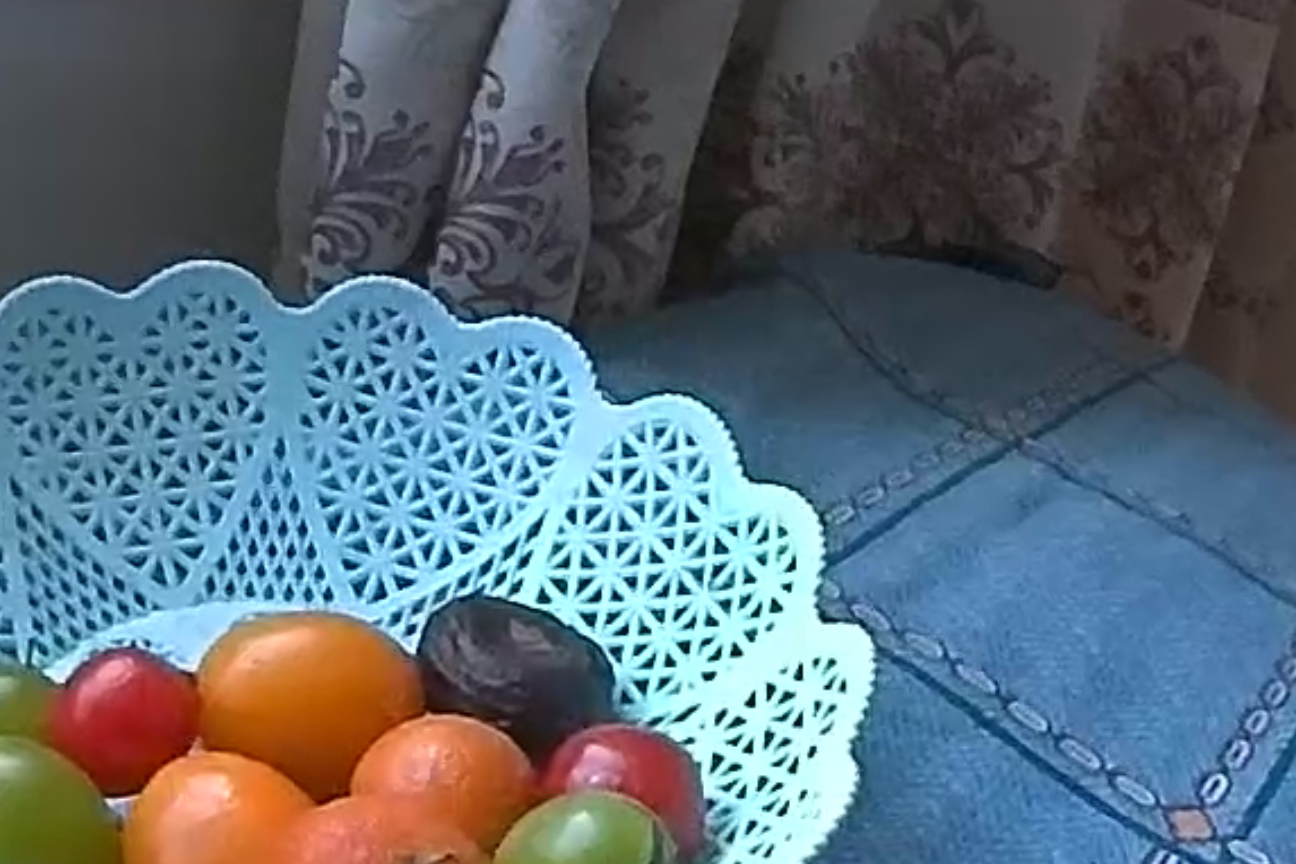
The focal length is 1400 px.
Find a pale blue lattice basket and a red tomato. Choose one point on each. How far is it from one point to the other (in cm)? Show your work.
Pale blue lattice basket: pixel (173, 458), depth ≈ 30.8 cm
Red tomato: pixel (636, 763), depth ≈ 23.2 cm
Gap in the image plane ≈ 12.1 cm
Depth gap = 30.8 − 23.2 = 7.6 cm
Total distance = √(gap in the image plane² + depth gap²) = √(12.1² + 7.6²) = 14.3 cm
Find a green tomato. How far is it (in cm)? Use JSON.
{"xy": [21, 835], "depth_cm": 19.9}
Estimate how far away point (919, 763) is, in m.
0.30
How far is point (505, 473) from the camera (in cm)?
32.1
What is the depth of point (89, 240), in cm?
38.7
